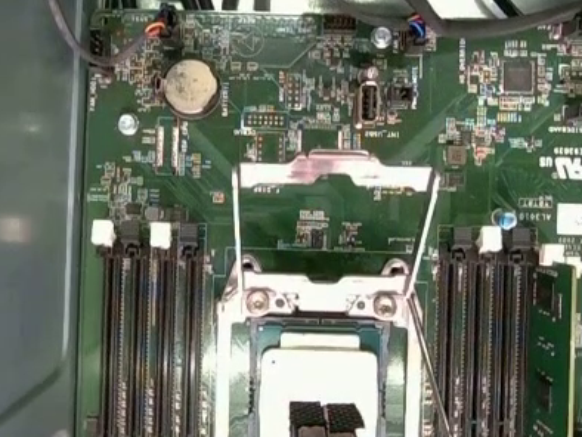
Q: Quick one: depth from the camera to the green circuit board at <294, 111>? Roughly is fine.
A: 0.22 m
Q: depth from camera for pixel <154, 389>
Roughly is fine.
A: 0.22 m
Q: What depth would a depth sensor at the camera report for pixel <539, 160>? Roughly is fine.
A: 0.22 m
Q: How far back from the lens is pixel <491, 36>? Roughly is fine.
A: 0.21 m
